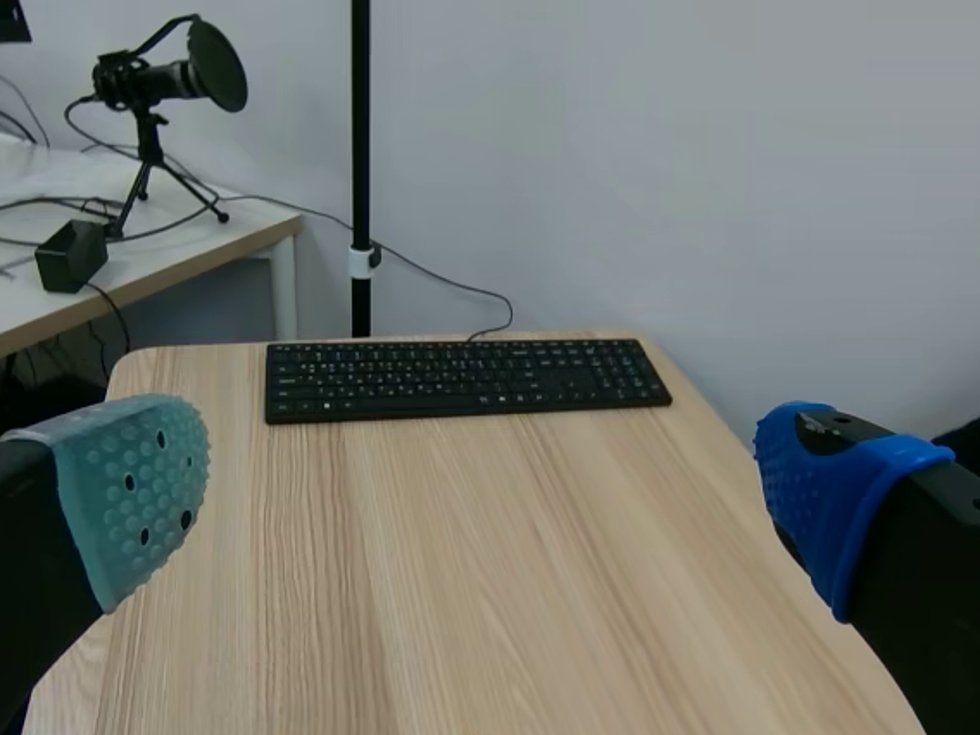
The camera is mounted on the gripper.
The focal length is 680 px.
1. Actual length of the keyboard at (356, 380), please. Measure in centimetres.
40.7 centimetres.
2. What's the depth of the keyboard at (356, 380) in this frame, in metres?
0.664 metres.
